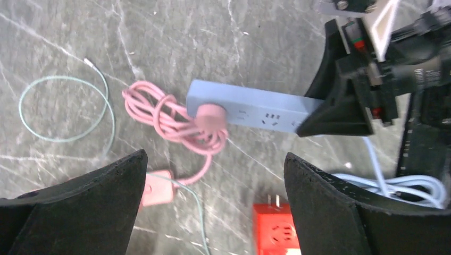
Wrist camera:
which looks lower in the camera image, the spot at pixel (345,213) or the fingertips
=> the spot at pixel (345,213)
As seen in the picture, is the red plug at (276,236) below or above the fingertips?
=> below
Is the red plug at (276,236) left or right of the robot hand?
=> right
